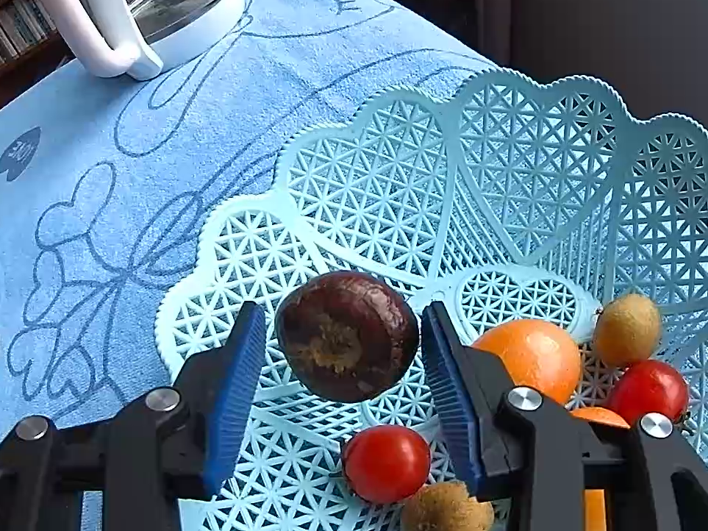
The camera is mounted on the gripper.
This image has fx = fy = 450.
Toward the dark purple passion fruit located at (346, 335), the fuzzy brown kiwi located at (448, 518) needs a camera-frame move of 1.1 inches left, 2.2 inches up and 0.4 inches forward.
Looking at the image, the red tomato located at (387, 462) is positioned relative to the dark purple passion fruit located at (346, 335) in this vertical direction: down.
